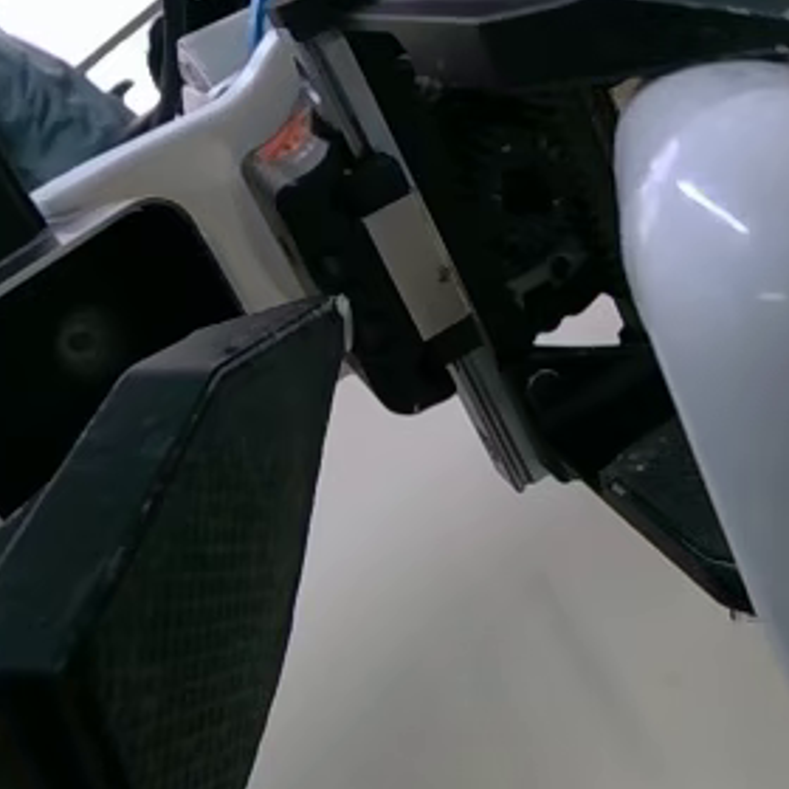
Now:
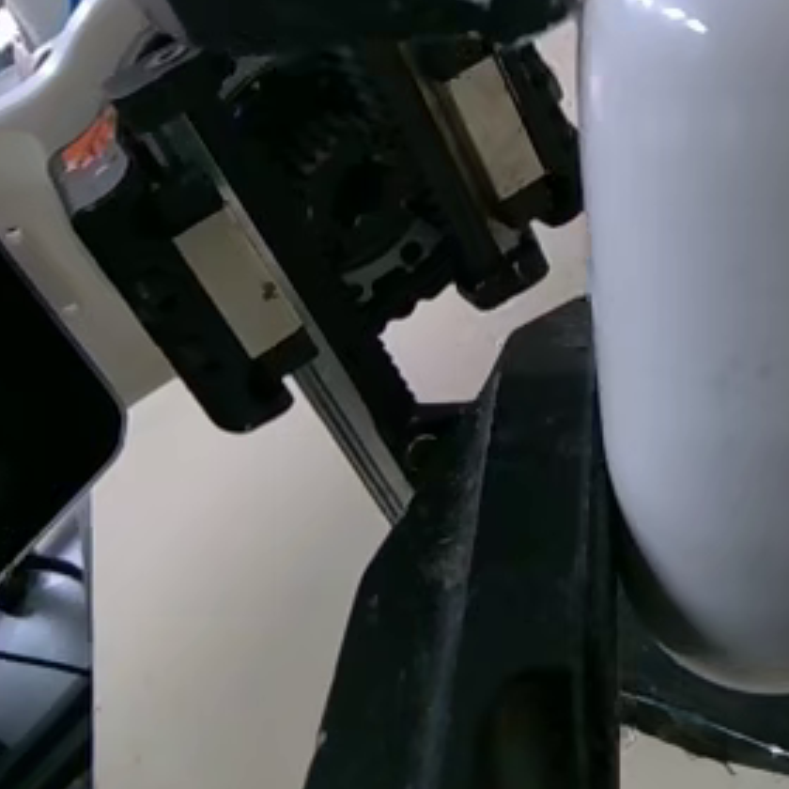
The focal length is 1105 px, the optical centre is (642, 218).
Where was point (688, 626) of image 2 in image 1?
on the gripper
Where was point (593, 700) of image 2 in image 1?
on the gripper
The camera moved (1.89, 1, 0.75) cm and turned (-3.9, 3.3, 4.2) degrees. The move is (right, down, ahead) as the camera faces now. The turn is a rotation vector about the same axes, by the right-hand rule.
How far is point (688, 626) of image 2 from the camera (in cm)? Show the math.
Match in image 1: it moves with the camera, so can't triangulate
Depth ≈ 6.7 cm
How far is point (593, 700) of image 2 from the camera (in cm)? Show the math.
Match in image 1: it moves with the camera, so can't triangulate
Depth ≈ 5.8 cm
